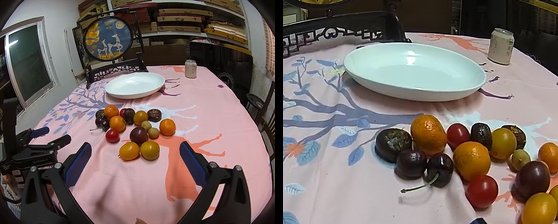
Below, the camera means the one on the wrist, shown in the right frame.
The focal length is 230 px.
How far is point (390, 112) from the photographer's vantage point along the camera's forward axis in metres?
0.321

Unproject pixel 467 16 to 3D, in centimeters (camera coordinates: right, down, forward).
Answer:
(28.0, -54.1, 121.9)

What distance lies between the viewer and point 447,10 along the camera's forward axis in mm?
1256

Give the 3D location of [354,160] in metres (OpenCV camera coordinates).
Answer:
(-0.069, 0.051, 0.233)

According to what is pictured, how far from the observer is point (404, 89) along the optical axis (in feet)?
1.010

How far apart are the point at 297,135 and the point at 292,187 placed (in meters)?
0.088

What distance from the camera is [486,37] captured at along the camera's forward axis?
1.282 meters

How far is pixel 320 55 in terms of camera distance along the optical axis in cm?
50.7

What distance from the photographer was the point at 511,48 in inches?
22.87

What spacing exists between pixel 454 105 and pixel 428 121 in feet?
0.408

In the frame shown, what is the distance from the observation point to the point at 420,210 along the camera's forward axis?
192 mm

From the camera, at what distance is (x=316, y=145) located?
0.807 feet

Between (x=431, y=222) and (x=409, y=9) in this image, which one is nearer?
(x=431, y=222)

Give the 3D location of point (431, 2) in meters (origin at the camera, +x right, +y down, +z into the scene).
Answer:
(0.086, -0.627, 1.226)

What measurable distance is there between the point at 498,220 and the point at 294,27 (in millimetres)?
553

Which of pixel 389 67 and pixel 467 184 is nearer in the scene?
pixel 467 184

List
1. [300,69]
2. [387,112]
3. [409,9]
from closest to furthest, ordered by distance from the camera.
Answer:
1. [387,112]
2. [300,69]
3. [409,9]

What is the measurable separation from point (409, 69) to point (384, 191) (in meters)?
0.298

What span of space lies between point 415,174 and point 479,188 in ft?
0.210

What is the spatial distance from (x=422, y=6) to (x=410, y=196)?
4.046 ft

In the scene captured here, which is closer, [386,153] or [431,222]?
[431,222]

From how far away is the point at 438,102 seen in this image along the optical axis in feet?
1.175

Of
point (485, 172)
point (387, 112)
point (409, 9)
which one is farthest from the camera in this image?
point (409, 9)
